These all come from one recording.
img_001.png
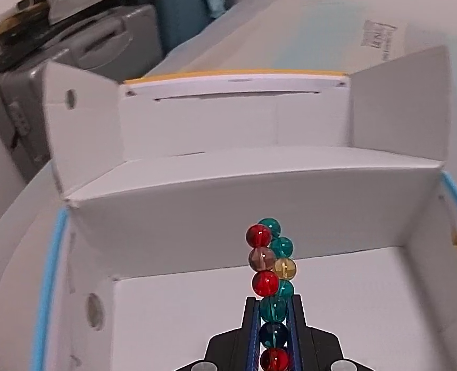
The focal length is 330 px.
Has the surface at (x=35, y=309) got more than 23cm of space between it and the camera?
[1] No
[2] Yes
2
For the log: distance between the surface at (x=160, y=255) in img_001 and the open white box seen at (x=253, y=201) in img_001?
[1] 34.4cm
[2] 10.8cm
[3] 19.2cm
2
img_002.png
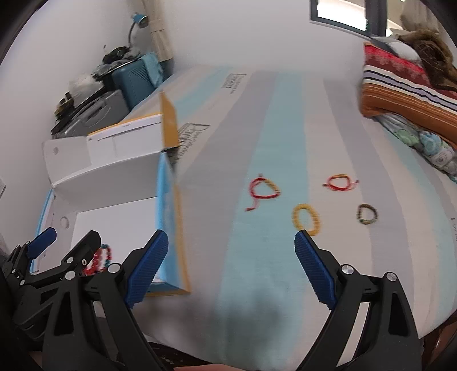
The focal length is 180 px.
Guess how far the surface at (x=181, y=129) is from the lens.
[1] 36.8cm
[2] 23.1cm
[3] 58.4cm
3
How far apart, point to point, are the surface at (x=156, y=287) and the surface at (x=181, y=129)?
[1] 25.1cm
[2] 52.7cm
2
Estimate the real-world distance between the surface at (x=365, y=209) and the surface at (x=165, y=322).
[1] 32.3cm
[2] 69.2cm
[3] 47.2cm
3
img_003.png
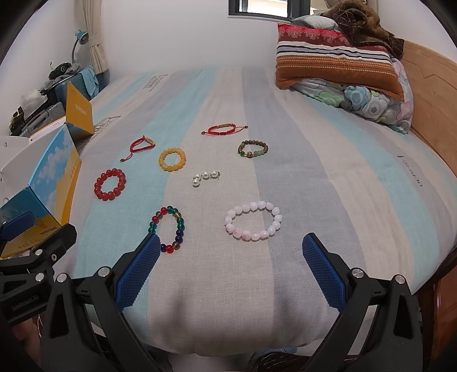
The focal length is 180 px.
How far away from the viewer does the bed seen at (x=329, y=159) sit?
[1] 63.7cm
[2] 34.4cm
2
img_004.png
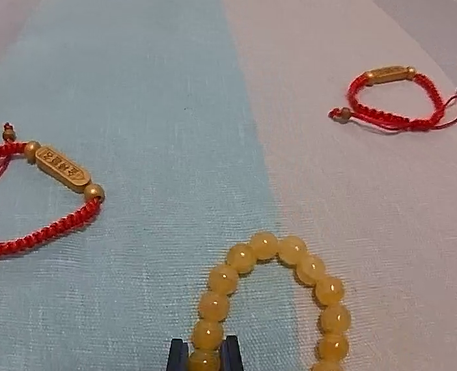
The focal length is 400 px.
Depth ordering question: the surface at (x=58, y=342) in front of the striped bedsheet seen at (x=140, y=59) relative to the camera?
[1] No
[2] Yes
2
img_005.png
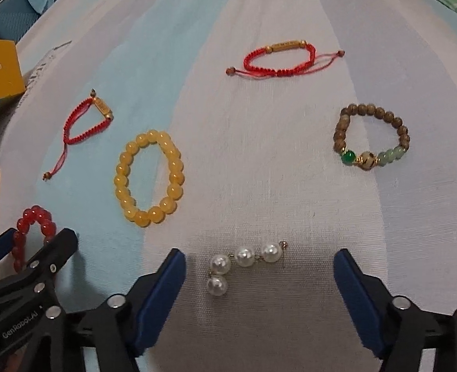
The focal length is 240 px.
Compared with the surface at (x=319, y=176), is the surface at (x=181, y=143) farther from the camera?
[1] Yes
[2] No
1
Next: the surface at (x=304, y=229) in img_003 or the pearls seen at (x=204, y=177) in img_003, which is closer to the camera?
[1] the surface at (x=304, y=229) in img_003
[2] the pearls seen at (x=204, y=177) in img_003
1
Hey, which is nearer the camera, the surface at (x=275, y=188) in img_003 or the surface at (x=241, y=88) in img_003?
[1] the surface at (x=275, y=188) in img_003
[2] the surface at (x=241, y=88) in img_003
1
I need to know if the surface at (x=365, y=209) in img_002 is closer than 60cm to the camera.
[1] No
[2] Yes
2
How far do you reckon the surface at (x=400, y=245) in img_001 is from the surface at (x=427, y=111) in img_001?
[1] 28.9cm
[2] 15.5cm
2
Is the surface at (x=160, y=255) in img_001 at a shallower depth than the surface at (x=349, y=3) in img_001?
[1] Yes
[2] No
1
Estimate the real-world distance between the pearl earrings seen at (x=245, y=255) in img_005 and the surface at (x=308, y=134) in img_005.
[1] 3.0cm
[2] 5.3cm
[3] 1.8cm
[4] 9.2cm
4
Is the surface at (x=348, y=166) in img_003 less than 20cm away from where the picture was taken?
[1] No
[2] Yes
1
